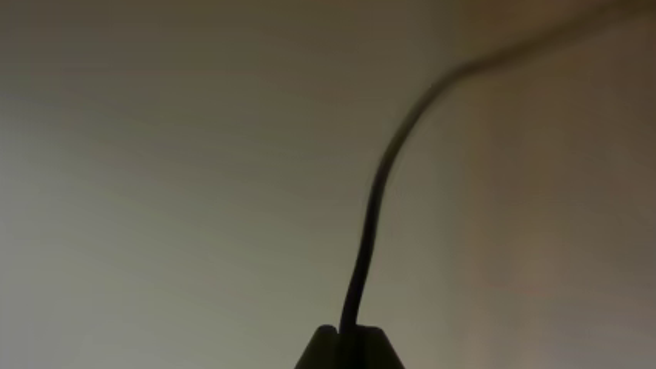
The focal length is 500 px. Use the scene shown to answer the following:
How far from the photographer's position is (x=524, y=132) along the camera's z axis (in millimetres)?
436

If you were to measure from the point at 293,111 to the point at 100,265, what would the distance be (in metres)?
0.265

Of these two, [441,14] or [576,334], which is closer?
[576,334]

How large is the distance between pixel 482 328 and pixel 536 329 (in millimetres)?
73

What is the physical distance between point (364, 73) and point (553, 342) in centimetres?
33.1

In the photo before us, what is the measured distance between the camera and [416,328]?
0.579 meters

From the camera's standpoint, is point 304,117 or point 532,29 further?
point 304,117

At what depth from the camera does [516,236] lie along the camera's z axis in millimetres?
478

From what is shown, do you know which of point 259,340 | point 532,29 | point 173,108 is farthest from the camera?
point 259,340

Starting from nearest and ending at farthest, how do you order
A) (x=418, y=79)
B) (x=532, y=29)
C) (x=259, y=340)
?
(x=532, y=29)
(x=418, y=79)
(x=259, y=340)

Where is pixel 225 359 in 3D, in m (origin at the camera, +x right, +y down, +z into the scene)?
(-0.121, 0.207, 0.608)

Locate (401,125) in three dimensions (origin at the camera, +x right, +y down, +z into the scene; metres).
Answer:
(0.084, -0.068, 0.564)

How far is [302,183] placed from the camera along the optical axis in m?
0.573

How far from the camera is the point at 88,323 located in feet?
1.851

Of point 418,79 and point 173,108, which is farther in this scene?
point 418,79

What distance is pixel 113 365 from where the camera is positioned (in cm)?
58.2

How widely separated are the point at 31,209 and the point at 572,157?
0.513 m

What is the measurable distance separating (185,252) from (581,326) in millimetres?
403

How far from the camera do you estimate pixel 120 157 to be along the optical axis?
52.7 centimetres

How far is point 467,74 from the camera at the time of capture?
0.510m

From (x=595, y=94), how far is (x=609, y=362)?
0.676ft

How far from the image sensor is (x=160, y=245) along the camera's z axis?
55.9 centimetres

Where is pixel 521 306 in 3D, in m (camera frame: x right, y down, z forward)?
(0.193, 0.121, 0.491)
